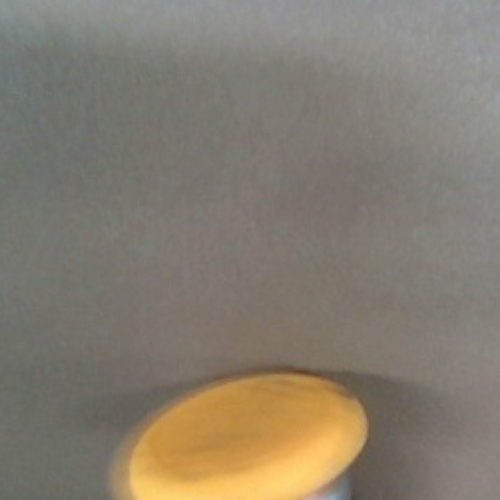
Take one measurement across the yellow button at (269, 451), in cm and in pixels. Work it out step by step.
Real size ≈ 4.0 cm
Edges: (124, 451), (359, 451)
Apparent size = 359 − 124 = 235 px
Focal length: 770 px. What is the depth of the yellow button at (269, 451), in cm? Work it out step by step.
Distance from the camera = focal length × real size / apparent size = 770 × 4.0 / 235 = 13.1 cm
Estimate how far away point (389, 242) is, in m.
0.14
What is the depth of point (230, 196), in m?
0.13
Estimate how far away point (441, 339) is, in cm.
14.1
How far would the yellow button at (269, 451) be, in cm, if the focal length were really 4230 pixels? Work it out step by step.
Distance from the camera = focal length × real size / apparent size = 4230 × 4.0 / 235 = 72.0 cm
